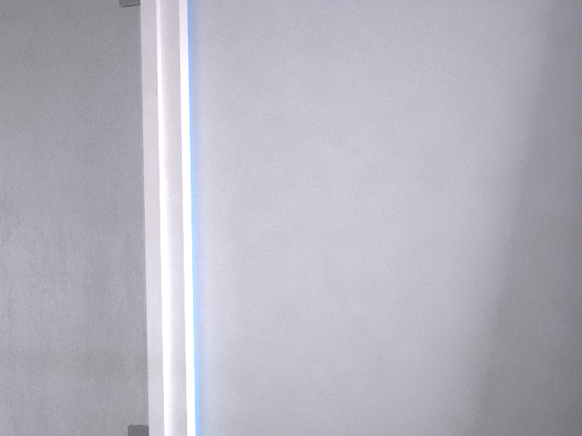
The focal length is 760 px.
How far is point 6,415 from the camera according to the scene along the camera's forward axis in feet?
8.72

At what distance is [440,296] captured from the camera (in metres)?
2.27

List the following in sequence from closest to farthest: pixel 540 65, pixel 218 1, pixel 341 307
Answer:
1. pixel 540 65
2. pixel 341 307
3. pixel 218 1

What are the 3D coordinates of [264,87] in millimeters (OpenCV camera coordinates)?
(-88, -421, 2492)

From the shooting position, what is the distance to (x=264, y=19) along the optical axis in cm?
250

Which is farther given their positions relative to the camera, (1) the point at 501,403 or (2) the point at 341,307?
(2) the point at 341,307

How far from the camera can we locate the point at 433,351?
2273 millimetres

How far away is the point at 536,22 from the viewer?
2199 mm

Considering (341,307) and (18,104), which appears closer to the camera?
(341,307)

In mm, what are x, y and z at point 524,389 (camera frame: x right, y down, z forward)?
(660, 488, 2178)

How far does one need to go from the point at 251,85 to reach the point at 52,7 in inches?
30.2

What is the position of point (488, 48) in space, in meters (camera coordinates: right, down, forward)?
(0.56, -0.48, 2.24)

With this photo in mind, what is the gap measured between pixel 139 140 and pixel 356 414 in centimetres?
113

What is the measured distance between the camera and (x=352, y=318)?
7.76 feet

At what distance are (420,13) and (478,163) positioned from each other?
0.48 m

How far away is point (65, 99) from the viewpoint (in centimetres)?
262

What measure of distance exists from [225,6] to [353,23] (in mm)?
448

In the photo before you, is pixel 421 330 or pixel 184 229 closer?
pixel 421 330

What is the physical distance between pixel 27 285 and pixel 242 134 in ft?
3.07

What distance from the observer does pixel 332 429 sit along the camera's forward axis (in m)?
2.38

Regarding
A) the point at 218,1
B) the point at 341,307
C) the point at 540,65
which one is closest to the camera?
the point at 540,65

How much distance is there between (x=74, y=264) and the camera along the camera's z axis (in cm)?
259

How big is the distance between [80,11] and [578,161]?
166cm
